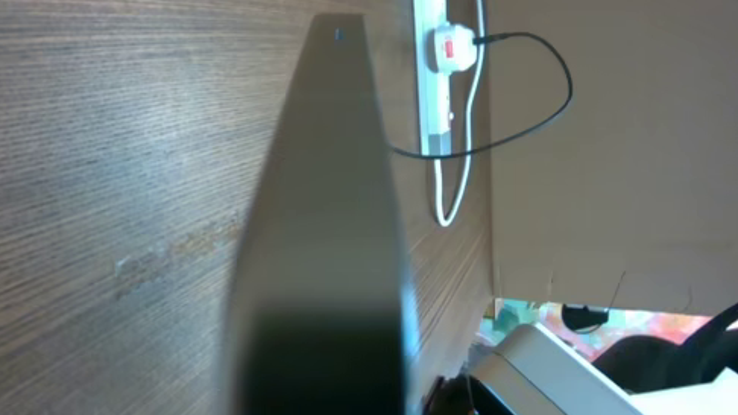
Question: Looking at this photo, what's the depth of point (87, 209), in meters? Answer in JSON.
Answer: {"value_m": 0.196}

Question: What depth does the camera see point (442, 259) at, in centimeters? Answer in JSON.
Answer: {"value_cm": 67.3}

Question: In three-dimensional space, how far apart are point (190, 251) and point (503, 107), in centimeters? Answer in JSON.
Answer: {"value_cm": 74.3}

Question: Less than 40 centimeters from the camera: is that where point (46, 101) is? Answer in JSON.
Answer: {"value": true}

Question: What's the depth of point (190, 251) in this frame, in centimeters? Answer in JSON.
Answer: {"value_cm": 25.0}

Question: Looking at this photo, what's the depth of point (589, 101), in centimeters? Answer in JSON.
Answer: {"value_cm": 83.3}

